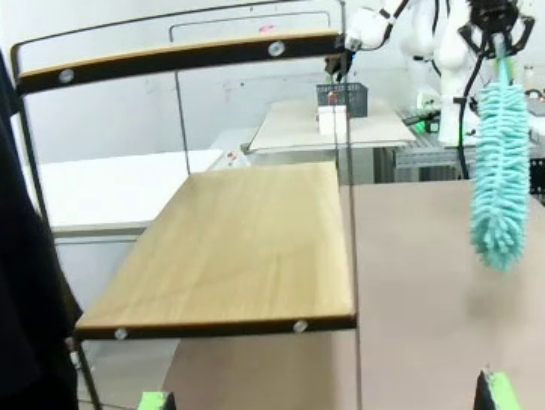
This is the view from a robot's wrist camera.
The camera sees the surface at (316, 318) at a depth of 35 centimeters.
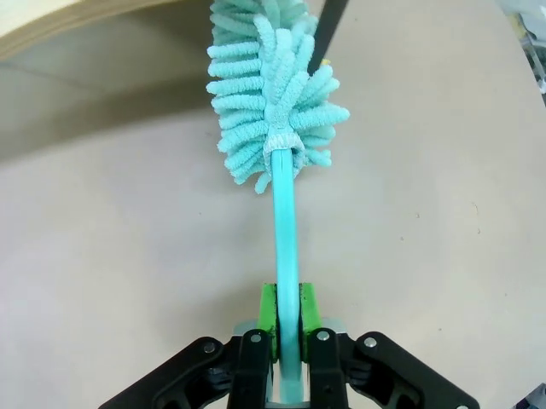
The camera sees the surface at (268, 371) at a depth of 9 centimeters.
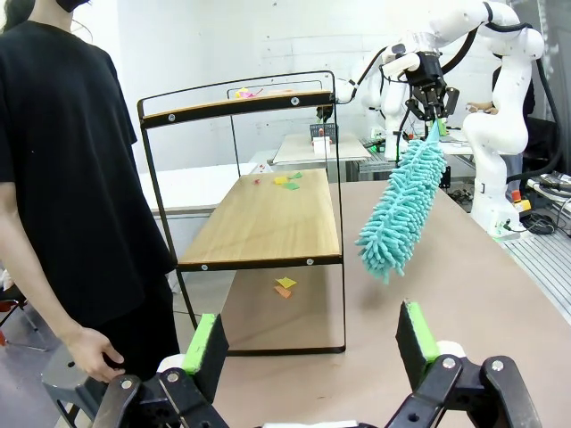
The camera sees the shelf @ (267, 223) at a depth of 46 centimeters.
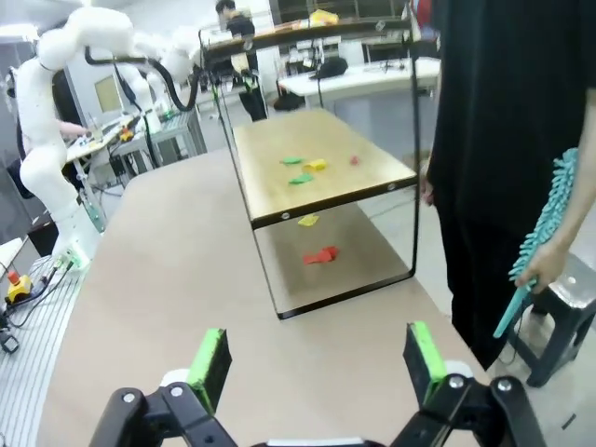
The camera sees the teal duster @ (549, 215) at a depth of 47 centimeters.
